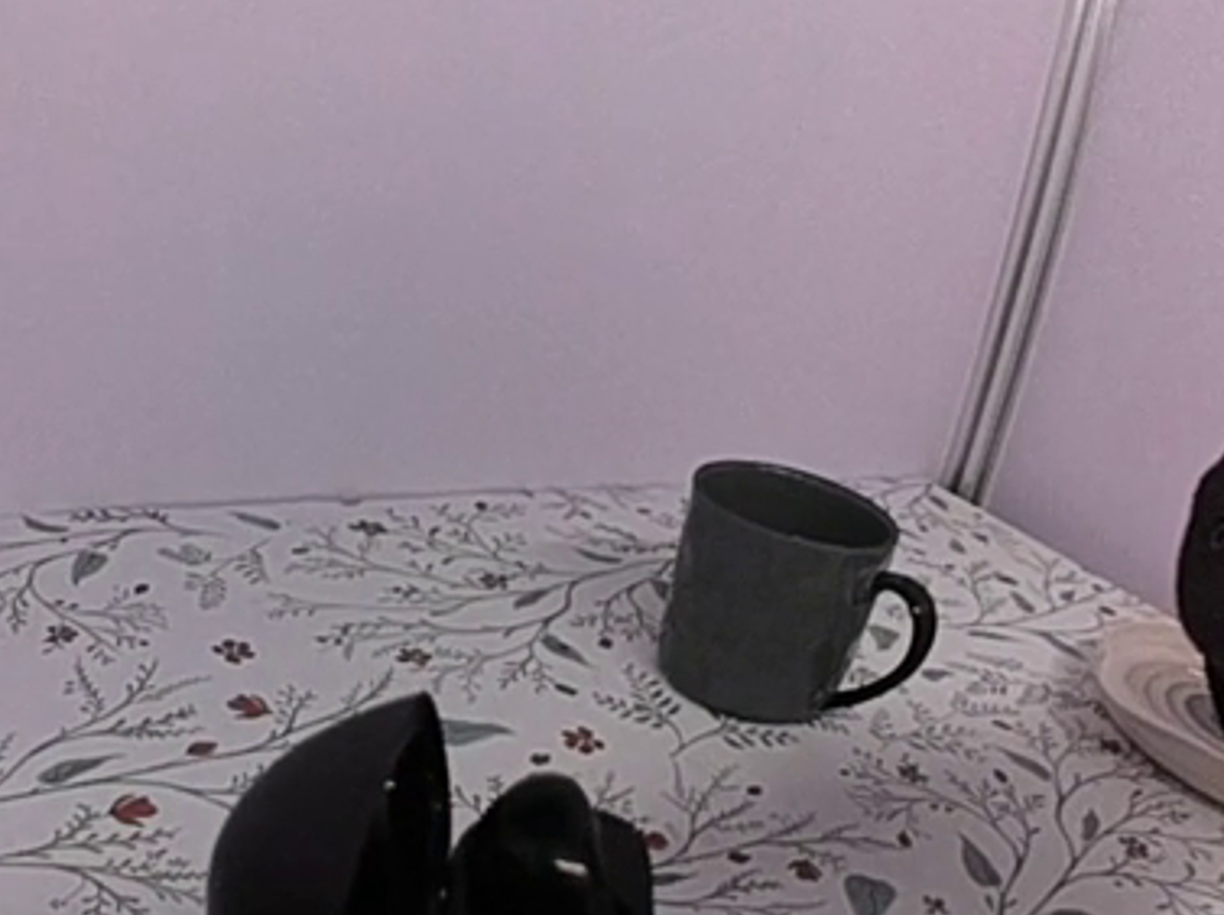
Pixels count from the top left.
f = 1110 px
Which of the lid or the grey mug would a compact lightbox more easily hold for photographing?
The lid.
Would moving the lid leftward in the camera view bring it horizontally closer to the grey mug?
No.
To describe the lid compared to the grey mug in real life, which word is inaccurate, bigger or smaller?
Bigger.
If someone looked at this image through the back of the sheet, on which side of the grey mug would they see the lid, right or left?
Right.
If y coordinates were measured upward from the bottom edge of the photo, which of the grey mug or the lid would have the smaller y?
The lid.
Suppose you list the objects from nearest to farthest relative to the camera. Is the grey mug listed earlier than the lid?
No.
